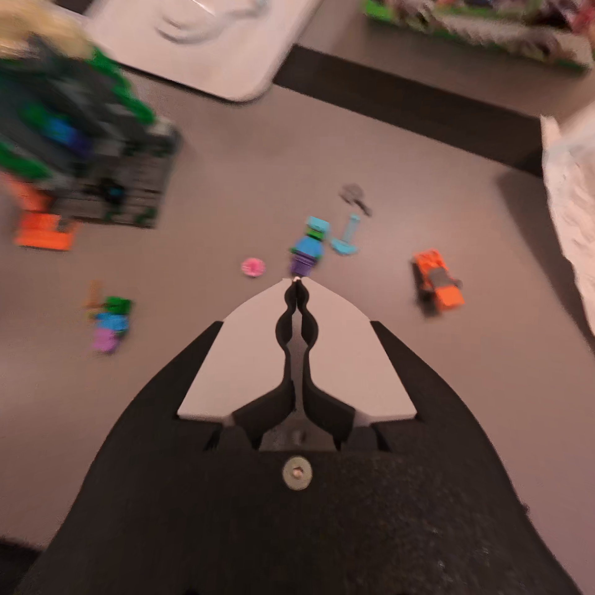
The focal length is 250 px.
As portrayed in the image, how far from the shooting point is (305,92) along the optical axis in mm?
228

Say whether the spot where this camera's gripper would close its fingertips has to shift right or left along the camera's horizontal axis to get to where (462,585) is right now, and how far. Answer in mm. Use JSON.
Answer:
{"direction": "right", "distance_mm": 24}

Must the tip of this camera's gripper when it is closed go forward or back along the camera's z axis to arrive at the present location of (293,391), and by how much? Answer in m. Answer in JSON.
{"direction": "forward", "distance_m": 0.033}

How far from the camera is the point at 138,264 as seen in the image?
0.216 m

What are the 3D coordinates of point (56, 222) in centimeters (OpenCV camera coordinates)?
(-21.8, -6.8, 22.6)

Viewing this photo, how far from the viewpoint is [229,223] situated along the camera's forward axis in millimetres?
213

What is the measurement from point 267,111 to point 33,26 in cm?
15.4

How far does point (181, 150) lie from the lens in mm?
233

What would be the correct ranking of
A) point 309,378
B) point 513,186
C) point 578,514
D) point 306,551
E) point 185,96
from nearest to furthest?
point 306,551 < point 309,378 < point 578,514 < point 513,186 < point 185,96

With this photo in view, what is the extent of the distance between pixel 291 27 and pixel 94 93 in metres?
0.188

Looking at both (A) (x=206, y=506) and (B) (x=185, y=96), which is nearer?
(A) (x=206, y=506)

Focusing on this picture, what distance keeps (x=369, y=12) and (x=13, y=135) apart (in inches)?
12.28

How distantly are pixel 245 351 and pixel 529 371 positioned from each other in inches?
7.60

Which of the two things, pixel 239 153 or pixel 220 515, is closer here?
pixel 220 515

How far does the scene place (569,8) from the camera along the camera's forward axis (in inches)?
6.93

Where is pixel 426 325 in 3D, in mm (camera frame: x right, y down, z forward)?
(92, 20, 179)

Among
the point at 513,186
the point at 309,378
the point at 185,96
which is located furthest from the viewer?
the point at 185,96

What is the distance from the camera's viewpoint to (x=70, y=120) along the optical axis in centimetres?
21.6

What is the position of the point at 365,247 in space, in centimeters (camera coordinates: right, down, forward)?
(5.3, -3.9, 19.5)

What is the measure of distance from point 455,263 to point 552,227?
7.3 centimetres

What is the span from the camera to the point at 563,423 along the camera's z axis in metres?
0.158

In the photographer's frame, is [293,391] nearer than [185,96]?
Yes

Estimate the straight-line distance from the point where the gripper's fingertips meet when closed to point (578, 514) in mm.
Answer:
216

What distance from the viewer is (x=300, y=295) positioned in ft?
0.389

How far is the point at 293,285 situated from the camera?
0.397 feet

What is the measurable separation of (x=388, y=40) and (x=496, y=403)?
0.315m

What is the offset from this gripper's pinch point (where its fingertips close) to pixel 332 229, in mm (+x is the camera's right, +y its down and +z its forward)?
(28, -46, 57)
